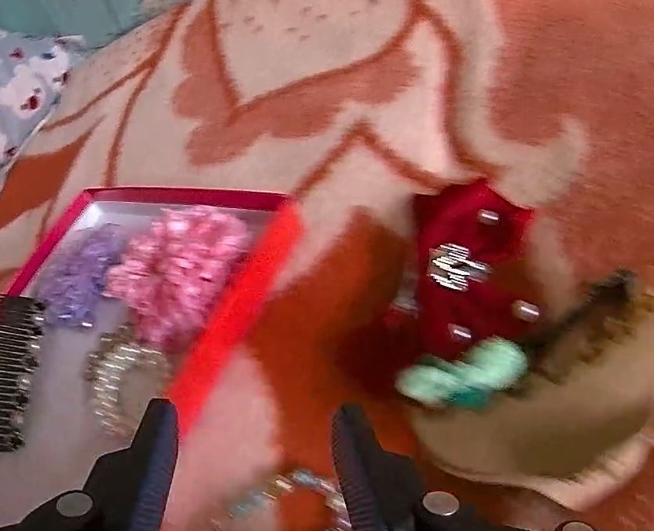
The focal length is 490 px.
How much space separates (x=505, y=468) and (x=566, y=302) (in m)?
0.094

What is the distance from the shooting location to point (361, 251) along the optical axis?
0.265 metres

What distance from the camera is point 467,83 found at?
1.040ft

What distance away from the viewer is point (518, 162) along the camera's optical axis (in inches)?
10.57

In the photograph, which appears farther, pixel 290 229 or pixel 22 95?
pixel 22 95

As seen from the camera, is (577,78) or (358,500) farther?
(577,78)

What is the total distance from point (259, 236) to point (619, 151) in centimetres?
21.4

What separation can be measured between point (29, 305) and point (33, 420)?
0.091 m

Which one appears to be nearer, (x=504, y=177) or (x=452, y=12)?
(x=504, y=177)

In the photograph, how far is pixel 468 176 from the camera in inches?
11.09

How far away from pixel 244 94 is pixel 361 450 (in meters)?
0.350

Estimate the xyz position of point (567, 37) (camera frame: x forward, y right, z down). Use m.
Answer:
(0.291, 0.179, -0.163)

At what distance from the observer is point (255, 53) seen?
0.409m

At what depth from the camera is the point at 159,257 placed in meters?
0.254

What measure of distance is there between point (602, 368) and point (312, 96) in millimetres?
285

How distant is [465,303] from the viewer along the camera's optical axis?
8.09 inches

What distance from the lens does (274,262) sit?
25.9cm

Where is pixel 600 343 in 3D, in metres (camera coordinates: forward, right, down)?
(0.153, 0.100, 0.026)

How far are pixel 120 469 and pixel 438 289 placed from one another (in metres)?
0.162

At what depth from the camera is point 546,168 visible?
256 millimetres

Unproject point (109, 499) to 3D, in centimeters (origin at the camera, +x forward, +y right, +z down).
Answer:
(7.5, -3.9, 4.3)

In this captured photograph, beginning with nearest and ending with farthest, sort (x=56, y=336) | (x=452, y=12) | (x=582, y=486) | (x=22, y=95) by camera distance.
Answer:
(x=582, y=486) → (x=56, y=336) → (x=452, y=12) → (x=22, y=95)

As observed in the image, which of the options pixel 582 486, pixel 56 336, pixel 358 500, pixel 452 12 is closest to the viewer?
pixel 358 500
